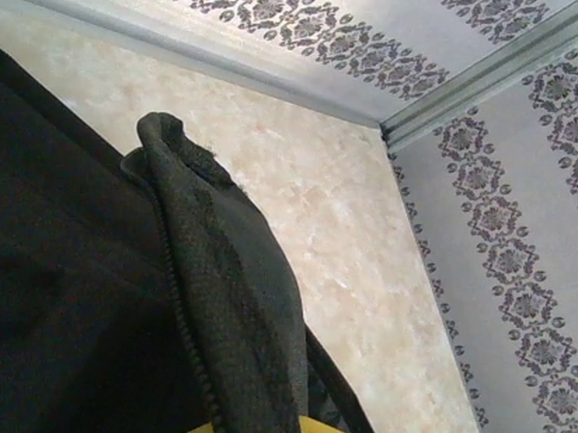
Can you tell me whether the spot at pixel (142, 79) or the spot at pixel (553, 320) is closer to the camera?
the spot at pixel (142, 79)
what depth is the spot at pixel (365, 351) at
about 544 mm
Can you tell how far the spot at pixel (407, 122) is from the camera?
about 811 mm
distance the spot at pixel (357, 28) and the spot at pixel (142, 79)
about 253 mm
